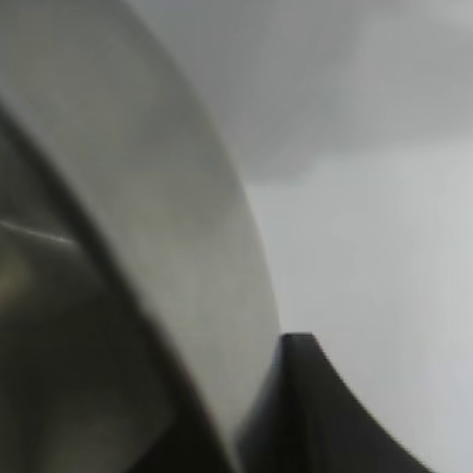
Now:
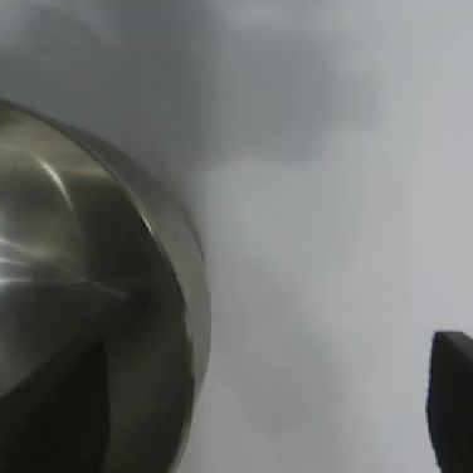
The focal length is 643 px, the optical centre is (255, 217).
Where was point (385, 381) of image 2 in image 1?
out of view
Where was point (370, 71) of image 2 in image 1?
out of view
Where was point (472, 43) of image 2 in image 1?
out of view
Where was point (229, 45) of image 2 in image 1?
out of view
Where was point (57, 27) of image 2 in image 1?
out of view
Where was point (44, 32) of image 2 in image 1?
out of view
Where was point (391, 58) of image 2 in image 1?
out of view
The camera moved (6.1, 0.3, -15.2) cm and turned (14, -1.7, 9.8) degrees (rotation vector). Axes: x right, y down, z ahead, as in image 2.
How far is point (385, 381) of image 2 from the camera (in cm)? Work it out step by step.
In image 1: out of view, so can't triangulate
Depth by eye ≈ 31.4 cm
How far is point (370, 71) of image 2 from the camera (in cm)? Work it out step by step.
In image 1: out of view, so can't triangulate
Depth by eye ≈ 30.1 cm
